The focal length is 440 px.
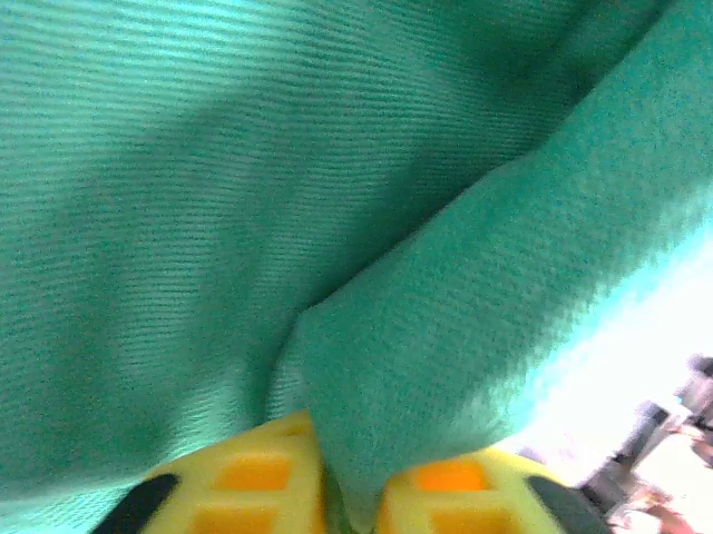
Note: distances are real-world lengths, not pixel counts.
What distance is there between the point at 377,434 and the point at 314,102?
2.28 inches

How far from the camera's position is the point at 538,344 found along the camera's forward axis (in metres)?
0.061

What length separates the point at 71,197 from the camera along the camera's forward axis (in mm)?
70

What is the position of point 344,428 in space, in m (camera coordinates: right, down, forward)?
(-0.001, 0.025, 0.068)

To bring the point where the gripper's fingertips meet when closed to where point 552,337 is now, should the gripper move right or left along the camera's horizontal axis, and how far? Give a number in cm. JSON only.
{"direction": "right", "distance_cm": 2.8}

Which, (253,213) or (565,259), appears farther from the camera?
(253,213)

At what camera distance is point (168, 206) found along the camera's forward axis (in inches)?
3.06

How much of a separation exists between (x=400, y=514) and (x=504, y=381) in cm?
2.3

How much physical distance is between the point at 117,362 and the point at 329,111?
6.3 cm

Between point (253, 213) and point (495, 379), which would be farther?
point (253, 213)

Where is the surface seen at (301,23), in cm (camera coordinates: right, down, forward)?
(-0.8, -4.1, 7.3)

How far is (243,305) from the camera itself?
3.70 inches

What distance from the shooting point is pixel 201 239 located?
0.082 m

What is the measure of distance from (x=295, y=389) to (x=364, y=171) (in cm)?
5.3

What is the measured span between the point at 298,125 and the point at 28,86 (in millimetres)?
41

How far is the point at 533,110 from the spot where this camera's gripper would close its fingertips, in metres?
0.090

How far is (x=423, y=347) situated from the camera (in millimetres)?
66

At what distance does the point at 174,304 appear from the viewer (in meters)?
0.085

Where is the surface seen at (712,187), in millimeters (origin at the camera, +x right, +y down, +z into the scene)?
(50, -11, 59)

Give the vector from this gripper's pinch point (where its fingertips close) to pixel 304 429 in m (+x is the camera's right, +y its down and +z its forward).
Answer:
(-0.009, -0.005, -0.015)

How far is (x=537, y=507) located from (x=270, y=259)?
0.064m

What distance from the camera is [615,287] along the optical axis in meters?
0.061

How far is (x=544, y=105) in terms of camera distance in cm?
11.1
